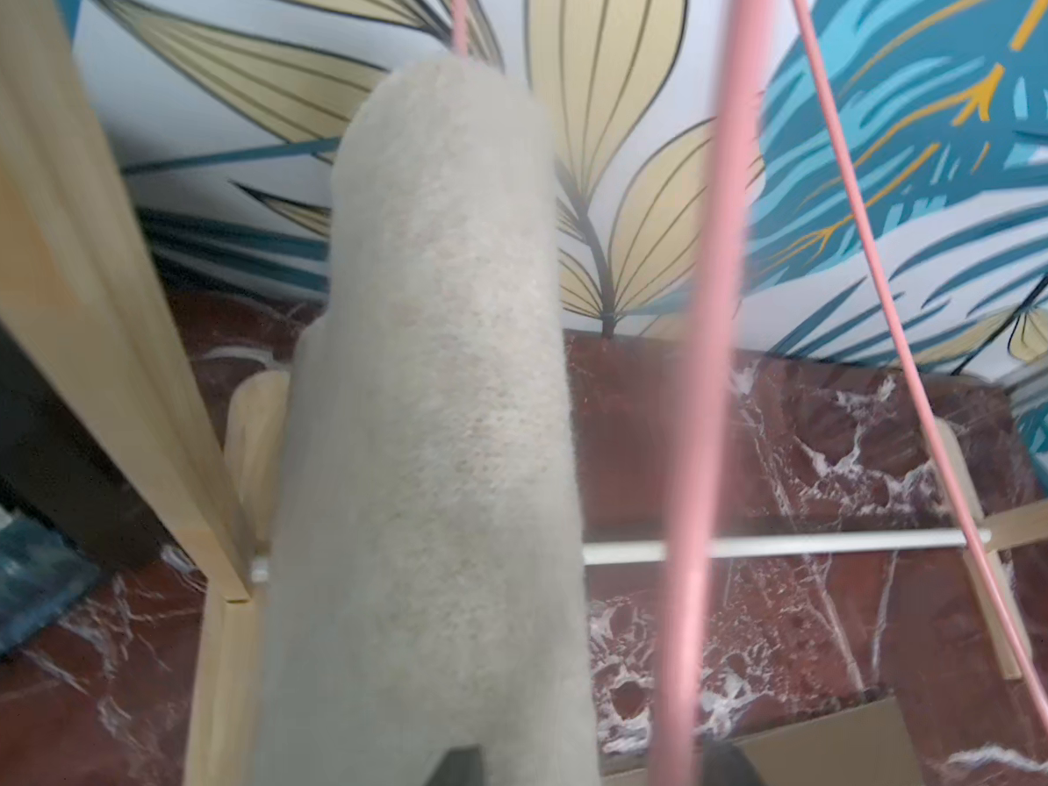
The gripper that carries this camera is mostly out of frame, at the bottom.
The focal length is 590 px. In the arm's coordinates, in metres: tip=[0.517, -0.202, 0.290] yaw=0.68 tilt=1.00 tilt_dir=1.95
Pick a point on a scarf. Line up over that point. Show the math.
Scarf: pixel (423, 459)
Going straight down, the gripper lands at: (588, 769)
Offset right in the image ≈ -0.029 m
Offset up in the image ≈ 0.057 m
Image right, in the arm's axes = (cos(yaw), sin(yaw)) = (cos(0.68), sin(0.68)) = (0.778, 0.629)
Image up, in the arm's axes = (-sin(yaw), cos(yaw)) = (-0.629, 0.778)
Move = offset right · image right + offset up · image up = -0.029 · (0.778, 0.629) + 0.057 · (-0.629, 0.778) = (-0.058, 0.026) m
New position = tip + move = (0.517, -0.202) + (-0.058, 0.026) = (0.459, -0.176) m
Length of the move = √((-0.058)² + 0.026²) = 0.064 m
Already lined up (within 0.02 m)? 0.064 ≥ 0.02, so no
